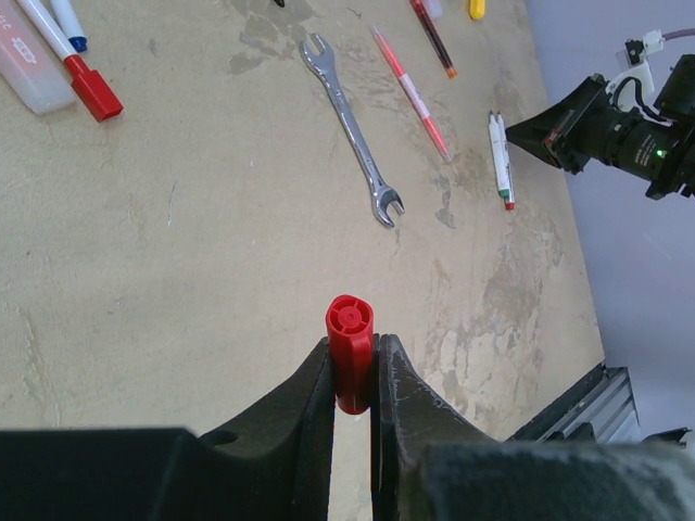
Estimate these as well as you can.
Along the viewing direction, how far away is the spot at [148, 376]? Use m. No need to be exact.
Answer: Close to 0.27 m.
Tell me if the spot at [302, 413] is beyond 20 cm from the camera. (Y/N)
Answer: N
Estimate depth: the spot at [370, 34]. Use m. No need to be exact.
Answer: Its depth is about 0.45 m.
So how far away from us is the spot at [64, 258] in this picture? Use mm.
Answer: It's 250 mm away.
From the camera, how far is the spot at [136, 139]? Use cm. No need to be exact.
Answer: Approximately 28 cm.
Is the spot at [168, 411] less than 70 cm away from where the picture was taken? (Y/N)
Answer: Y
